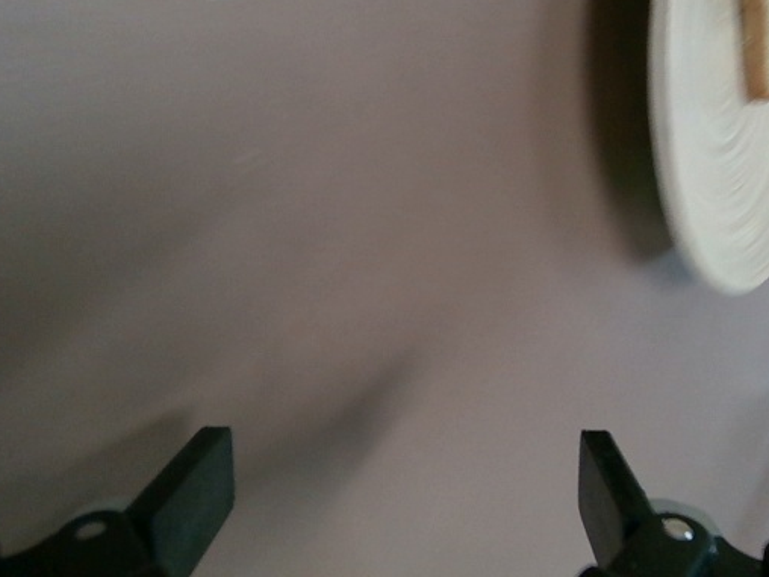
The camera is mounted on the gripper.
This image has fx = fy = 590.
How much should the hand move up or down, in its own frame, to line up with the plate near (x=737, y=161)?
up by 8.1 centimeters
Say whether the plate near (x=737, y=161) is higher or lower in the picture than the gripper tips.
higher
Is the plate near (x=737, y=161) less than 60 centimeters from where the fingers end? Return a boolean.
true
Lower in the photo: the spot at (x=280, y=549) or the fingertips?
the spot at (x=280, y=549)
